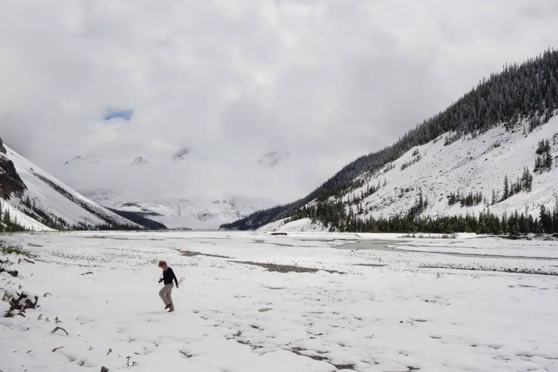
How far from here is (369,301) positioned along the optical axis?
16.1m

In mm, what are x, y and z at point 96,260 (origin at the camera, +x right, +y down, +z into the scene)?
(-16562, 6792, 29626)

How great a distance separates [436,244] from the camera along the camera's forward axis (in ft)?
213

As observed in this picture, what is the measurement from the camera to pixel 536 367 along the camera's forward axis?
9140 mm

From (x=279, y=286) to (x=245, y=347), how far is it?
360 inches

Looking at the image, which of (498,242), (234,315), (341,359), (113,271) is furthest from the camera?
(498,242)

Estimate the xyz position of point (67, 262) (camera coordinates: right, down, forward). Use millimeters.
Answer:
(-17968, 6518, 27721)

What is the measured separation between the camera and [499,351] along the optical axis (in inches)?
404

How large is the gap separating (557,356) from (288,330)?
817 cm

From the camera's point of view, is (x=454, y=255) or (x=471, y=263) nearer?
(x=471, y=263)

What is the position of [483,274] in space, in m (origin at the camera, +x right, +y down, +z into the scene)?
(14.69, 6.39, 24.05)

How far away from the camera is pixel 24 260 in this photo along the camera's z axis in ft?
74.1

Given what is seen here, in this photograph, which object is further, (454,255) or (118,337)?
(454,255)

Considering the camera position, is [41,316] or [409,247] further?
[409,247]

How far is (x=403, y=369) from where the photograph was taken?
29.6 ft

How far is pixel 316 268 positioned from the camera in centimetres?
2722

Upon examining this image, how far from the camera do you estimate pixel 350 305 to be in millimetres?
15478

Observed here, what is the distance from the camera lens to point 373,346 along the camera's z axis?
10691mm

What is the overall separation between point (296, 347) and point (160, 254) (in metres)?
31.3

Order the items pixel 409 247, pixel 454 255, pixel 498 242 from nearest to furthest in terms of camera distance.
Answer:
pixel 454 255 < pixel 409 247 < pixel 498 242

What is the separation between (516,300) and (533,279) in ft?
27.1

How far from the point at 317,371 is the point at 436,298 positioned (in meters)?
10.4

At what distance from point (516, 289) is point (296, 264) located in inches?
652
